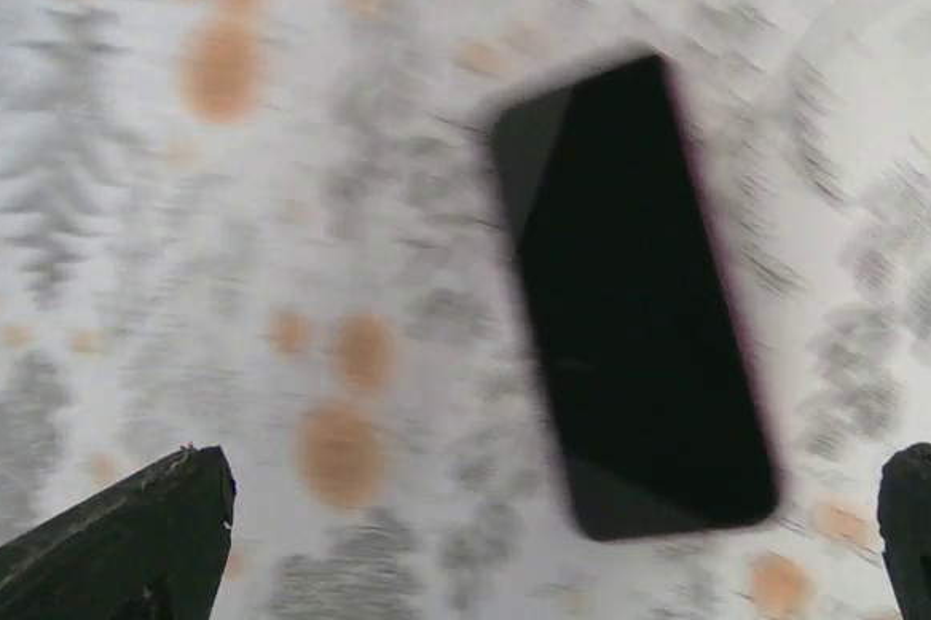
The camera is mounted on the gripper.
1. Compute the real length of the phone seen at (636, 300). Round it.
15 centimeters
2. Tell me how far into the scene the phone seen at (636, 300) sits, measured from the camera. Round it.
22 centimeters
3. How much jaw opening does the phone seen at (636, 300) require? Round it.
7 centimeters
